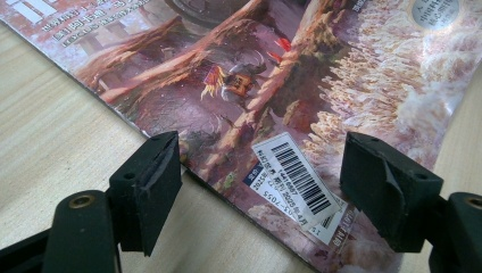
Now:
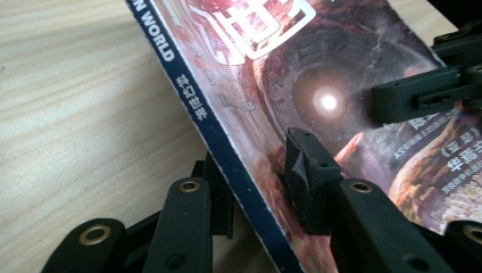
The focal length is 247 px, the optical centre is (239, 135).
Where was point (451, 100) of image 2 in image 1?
moved
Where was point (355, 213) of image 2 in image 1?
on the gripper
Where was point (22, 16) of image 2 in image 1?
out of view
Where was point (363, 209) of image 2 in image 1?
on the gripper
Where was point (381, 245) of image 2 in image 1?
on the gripper
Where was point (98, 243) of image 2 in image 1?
on the gripper
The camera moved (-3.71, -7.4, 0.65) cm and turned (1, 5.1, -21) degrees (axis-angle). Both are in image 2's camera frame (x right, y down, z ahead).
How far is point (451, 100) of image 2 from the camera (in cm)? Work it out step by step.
Same point in image 1: it moved, so can't triangulate
Estimated depth: about 12.9 cm
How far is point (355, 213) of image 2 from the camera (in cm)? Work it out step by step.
Same point in image 1: it moves with the camera, so can't triangulate
Estimated depth: about 6.1 cm
